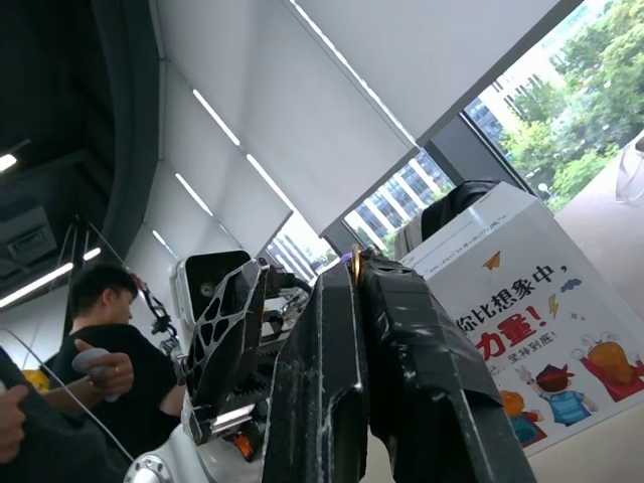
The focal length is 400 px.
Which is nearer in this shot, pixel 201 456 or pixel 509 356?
pixel 201 456

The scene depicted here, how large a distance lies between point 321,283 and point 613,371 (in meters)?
0.256

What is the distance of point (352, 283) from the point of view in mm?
80

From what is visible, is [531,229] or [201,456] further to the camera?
[531,229]

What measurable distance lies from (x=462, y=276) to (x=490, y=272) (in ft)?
0.060

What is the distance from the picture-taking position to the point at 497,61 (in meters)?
1.325

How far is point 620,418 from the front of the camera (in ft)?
0.815

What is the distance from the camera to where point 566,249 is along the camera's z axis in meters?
0.239

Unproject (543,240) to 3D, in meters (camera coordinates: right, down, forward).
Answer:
(0.141, 0.000, 0.244)

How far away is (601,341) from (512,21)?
1.328 meters

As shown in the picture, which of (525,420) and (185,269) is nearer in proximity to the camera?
(185,269)

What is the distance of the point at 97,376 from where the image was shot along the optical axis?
0.864 metres

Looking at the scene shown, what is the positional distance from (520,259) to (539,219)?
2.7 centimetres

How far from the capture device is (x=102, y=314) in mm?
1152

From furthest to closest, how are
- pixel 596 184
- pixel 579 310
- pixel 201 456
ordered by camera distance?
pixel 596 184 > pixel 579 310 > pixel 201 456

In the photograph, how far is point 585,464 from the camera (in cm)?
24.8

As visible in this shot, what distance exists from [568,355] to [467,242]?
0.313 feet

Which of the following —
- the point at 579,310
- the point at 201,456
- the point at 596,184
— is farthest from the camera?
the point at 596,184

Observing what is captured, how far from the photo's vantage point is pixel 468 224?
0.316 metres

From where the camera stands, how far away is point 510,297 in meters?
0.259

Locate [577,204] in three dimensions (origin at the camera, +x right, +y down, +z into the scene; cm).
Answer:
(39.2, -5.5, 59.1)

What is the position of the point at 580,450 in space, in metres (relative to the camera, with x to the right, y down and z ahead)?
(0.173, 0.137, 0.257)

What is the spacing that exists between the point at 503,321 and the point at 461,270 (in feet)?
0.143
